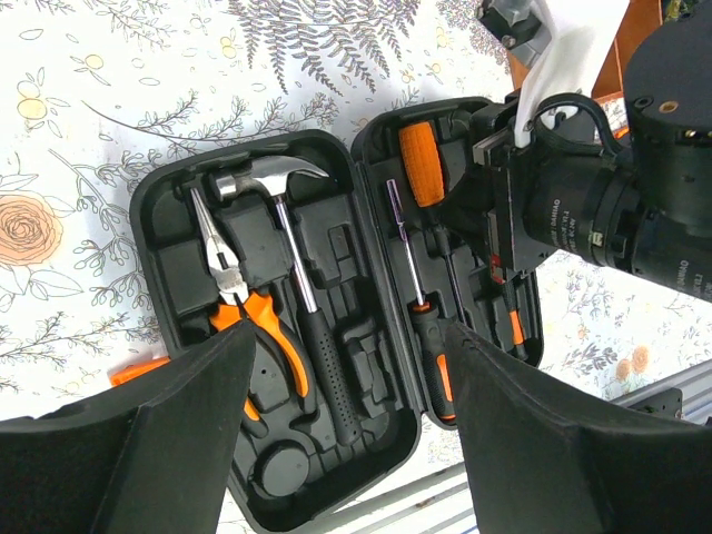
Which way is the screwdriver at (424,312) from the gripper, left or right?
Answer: right
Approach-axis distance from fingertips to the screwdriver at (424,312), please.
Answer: 111 millimeters
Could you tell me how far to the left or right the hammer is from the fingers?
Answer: left: 52 millimeters
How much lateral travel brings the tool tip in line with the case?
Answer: left: 40 millimeters
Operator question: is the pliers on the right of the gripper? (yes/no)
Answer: no
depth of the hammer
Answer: 272 millimeters
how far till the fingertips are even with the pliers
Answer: 88 millimeters
